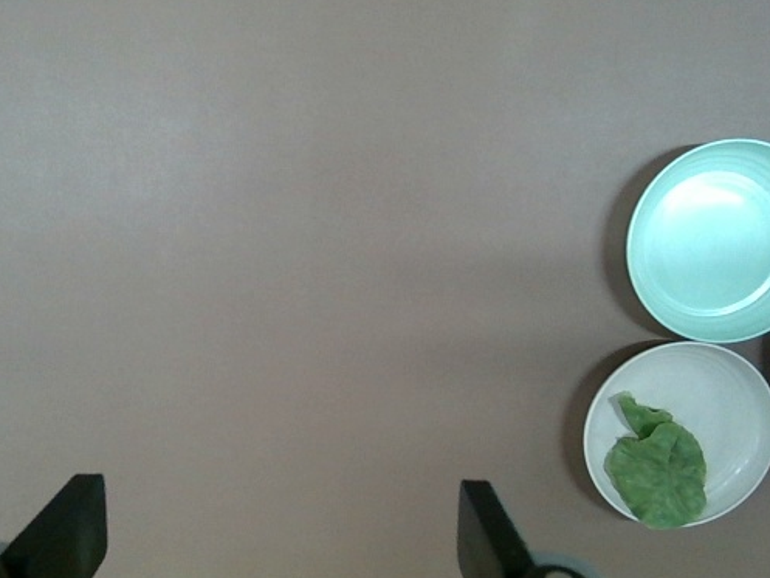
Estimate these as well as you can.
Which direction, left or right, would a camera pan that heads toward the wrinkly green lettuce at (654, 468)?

Right.

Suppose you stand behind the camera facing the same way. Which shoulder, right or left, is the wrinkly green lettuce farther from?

Left.

